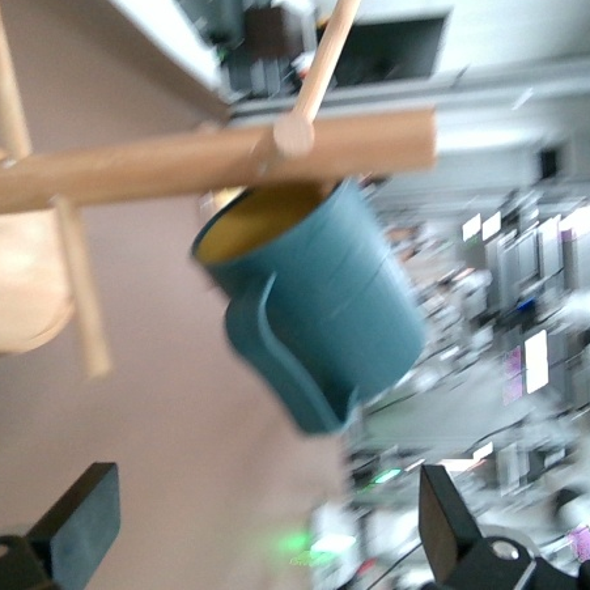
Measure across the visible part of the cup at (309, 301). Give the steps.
True size ~ 7.8 cm
Edge pixels: (231, 342), (394, 257)
Size in the image = sqrt((394 - 231)**2 + (342 - 257)**2) = 184 px
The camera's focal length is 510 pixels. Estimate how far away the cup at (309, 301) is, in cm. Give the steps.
Distance from the camera = focal length * true size / size in the image = 510 * 7.8 / 184 = 21.6 cm
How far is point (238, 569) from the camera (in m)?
0.791
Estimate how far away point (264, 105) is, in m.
0.816
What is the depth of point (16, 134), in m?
0.211
